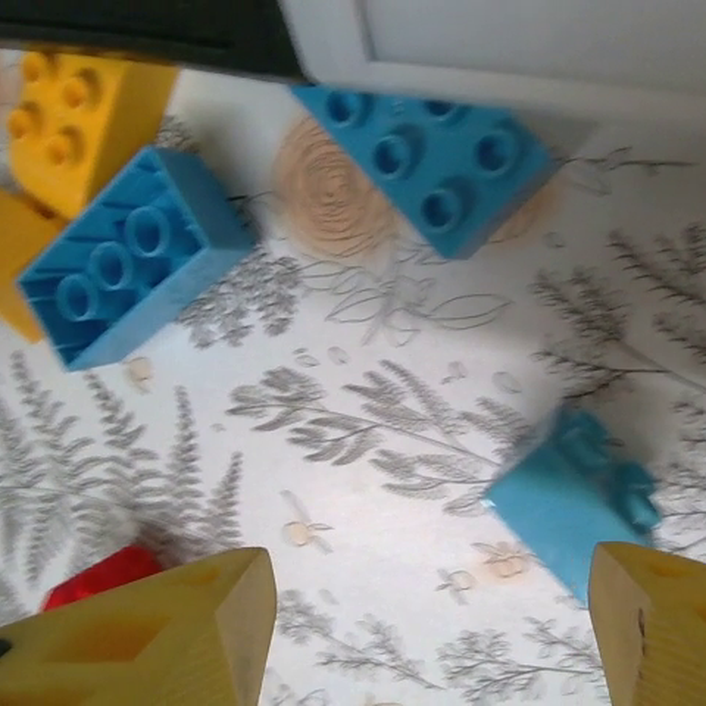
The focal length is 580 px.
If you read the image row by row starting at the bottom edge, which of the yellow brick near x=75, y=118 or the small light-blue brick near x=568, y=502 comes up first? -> the small light-blue brick
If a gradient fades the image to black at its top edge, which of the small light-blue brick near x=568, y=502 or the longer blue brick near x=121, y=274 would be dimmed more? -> the longer blue brick
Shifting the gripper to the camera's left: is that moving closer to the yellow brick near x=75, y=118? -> yes
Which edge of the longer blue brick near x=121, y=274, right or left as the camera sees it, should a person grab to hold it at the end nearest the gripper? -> right
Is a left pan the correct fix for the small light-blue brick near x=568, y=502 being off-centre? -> no
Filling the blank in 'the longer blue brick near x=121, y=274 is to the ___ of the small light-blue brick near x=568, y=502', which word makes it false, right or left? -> right
